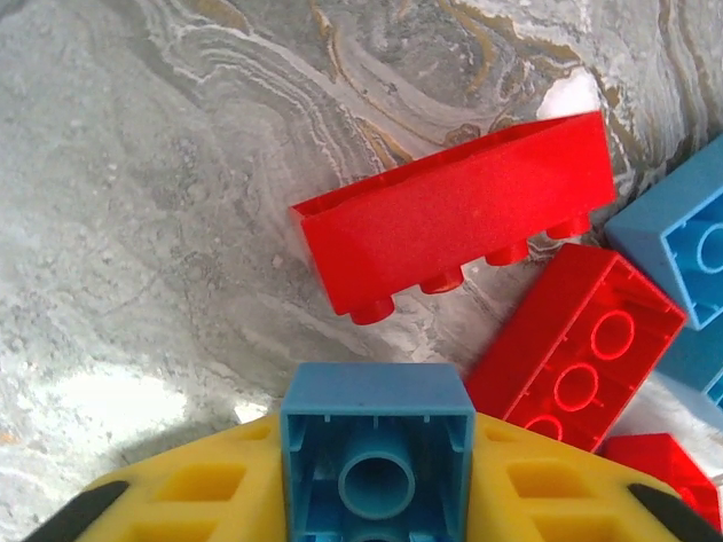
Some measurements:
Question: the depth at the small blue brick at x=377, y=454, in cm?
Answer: 7.3 cm.

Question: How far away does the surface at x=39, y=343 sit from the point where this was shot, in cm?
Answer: 10.1 cm.

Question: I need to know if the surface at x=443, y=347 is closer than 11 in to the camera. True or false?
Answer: True.

